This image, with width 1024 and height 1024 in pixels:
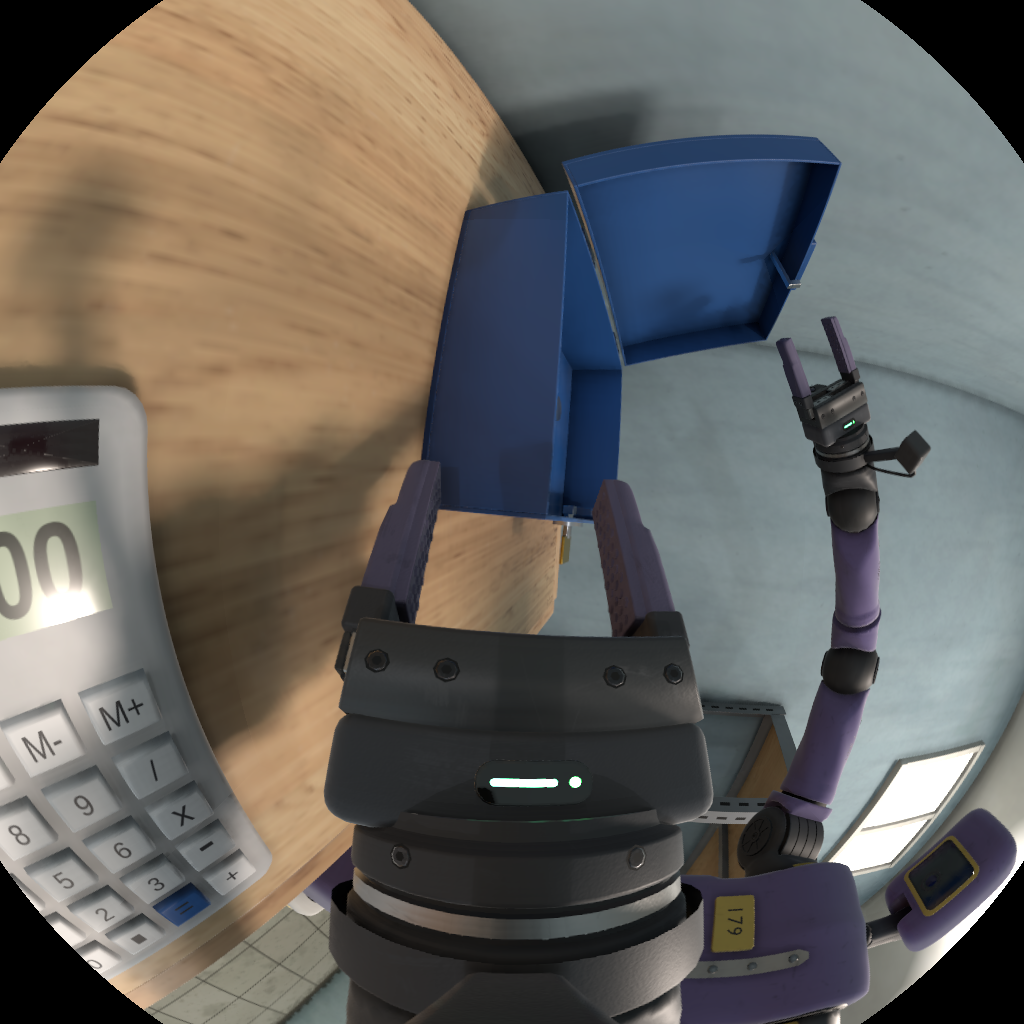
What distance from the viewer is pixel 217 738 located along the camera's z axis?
7.0 cm

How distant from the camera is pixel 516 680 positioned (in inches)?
2.46

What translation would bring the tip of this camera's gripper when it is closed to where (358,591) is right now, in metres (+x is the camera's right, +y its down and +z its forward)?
(-0.038, 0.027, -0.051)

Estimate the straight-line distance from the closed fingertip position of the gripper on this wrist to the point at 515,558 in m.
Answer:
0.161

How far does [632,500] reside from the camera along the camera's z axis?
0.389 feet

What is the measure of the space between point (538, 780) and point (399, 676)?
0.030 m

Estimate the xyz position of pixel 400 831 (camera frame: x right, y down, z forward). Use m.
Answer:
(-0.017, 0.047, 0.039)

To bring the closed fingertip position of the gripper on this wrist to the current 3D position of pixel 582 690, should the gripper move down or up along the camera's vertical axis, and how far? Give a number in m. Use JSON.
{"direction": "down", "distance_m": 0.041}

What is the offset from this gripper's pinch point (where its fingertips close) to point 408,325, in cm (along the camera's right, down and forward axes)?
(-4.7, -7.1, 1.1)

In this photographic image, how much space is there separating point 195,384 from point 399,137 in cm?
14.5

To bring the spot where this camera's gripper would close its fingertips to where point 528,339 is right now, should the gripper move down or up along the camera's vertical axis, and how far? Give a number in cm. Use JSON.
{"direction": "up", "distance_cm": 6.4}

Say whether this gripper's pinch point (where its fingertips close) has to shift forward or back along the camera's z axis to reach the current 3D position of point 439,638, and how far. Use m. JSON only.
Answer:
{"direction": "back", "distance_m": 0.063}

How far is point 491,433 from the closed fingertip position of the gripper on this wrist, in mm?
32

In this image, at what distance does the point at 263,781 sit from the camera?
8.2 cm

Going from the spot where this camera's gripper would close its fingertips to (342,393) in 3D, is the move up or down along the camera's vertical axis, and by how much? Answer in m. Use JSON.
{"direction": "up", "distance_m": 0.032}

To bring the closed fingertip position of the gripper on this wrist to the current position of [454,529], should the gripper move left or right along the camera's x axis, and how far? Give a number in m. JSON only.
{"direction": "left", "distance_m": 0.033}

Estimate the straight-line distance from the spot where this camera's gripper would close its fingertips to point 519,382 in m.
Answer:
0.047

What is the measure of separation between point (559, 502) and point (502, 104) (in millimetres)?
375

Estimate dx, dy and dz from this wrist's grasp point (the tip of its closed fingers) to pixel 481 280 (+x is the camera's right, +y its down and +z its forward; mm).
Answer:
(-18, -102, 25)

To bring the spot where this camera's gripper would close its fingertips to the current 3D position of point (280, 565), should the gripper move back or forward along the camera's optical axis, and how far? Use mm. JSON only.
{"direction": "back", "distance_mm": 33}
